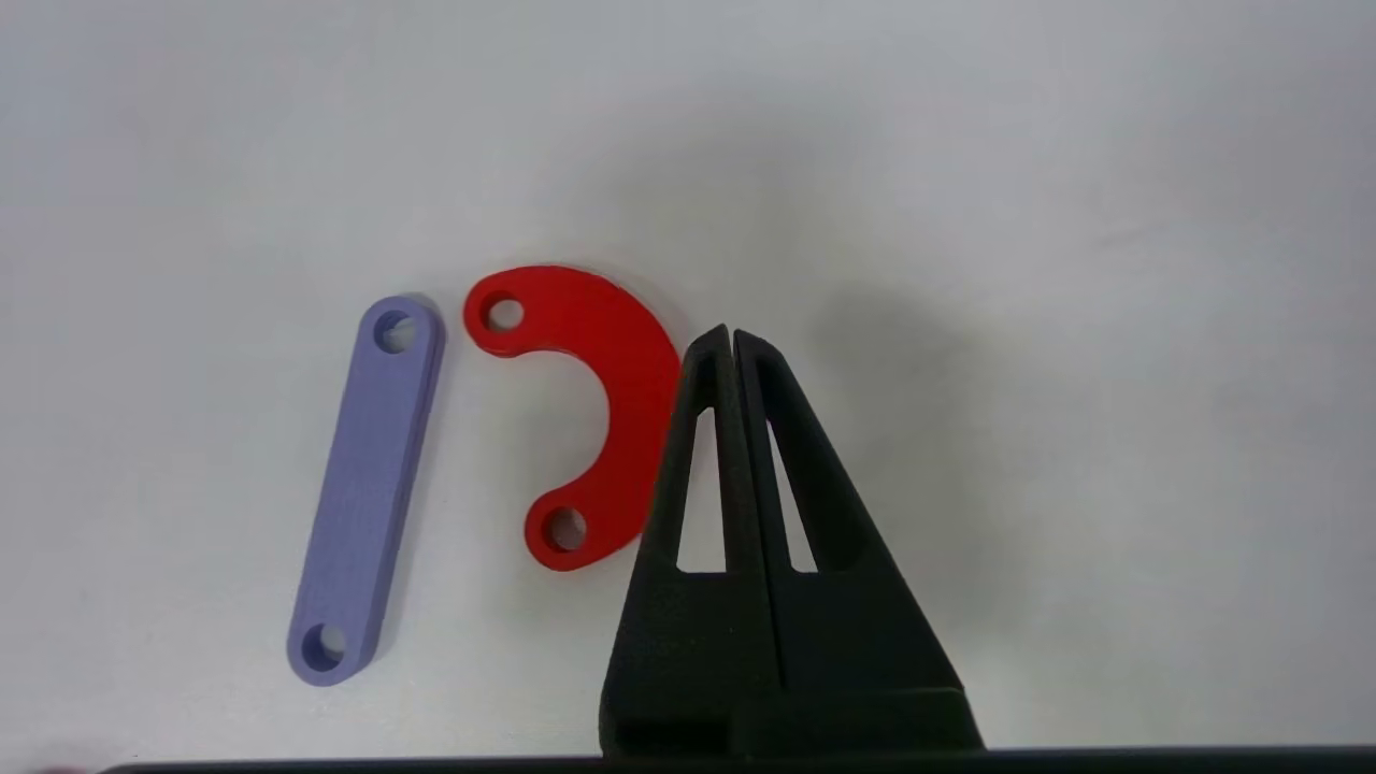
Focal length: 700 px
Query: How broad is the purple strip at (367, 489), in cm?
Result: 1.9 cm
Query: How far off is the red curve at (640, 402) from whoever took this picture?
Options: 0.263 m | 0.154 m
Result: 0.154 m
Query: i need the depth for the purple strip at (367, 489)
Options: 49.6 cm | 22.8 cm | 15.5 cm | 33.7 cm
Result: 15.5 cm
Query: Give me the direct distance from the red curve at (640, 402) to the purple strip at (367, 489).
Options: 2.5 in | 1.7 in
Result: 2.5 in
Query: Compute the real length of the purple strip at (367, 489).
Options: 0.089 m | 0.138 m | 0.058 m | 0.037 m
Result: 0.089 m
